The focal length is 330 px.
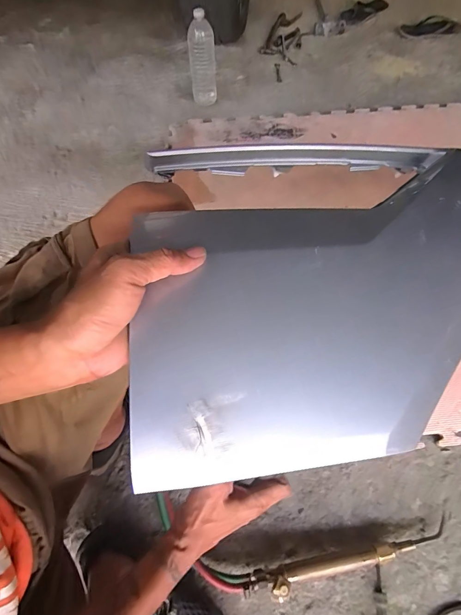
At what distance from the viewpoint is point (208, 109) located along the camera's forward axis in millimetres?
1162

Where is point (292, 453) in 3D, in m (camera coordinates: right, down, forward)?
(0.047, 0.111, 0.253)

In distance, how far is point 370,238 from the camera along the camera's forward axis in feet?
0.99

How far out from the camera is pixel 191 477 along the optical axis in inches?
9.10

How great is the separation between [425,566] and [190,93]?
1435 millimetres

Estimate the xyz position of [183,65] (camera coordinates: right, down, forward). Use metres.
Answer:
(-0.181, -0.922, 1.268)

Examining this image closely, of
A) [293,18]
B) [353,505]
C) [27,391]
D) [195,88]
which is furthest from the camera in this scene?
[293,18]

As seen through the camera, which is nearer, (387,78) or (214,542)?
(214,542)

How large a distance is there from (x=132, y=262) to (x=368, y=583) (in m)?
0.64

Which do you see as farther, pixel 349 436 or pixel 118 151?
pixel 118 151

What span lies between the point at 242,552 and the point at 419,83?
1590mm

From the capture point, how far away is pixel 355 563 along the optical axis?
52.8 centimetres

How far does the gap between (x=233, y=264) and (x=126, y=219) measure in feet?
0.41

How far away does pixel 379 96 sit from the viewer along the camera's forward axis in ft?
3.98

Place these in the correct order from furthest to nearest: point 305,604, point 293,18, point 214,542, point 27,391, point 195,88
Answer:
1. point 293,18
2. point 195,88
3. point 305,604
4. point 214,542
5. point 27,391

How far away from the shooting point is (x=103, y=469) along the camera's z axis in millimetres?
577

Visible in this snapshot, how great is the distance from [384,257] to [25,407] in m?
0.38

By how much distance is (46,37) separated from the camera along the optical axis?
1503 millimetres

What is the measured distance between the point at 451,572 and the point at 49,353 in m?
0.71

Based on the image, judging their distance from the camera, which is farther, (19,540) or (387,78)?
(387,78)

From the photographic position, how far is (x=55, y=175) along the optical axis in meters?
0.99

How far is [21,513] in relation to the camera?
31.8cm

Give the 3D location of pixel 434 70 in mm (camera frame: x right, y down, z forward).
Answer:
(794, -923, 1294)
